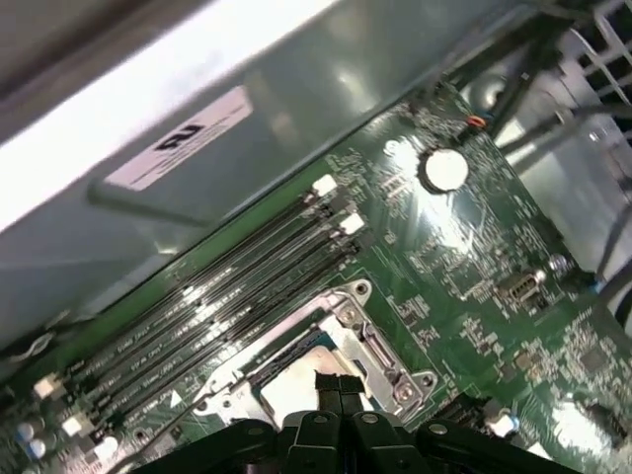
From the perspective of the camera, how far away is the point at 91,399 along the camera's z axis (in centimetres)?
17.6

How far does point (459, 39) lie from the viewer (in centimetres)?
16.1

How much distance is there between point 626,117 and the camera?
193 mm

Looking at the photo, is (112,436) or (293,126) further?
(112,436)

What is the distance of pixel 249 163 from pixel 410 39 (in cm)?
6.3

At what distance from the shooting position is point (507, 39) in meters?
0.21

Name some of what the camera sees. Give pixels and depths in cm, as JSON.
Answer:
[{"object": "cpu", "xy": [297, 388], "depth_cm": 18.2}]

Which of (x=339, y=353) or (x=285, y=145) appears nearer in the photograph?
(x=285, y=145)

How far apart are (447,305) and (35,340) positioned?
18.5 cm

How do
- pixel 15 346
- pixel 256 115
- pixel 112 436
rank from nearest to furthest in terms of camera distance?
1. pixel 256 115
2. pixel 15 346
3. pixel 112 436

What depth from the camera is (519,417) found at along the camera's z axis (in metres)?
0.20

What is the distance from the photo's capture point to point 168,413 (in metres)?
0.19

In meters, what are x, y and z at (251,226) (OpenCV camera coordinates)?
(-0.030, -0.008, 0.187)

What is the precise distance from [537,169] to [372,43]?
0.508ft

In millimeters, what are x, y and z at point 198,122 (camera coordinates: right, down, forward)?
(-22, -22, 73)

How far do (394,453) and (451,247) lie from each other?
0.402 feet

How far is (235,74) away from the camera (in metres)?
0.07

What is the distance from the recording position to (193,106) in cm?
6.5
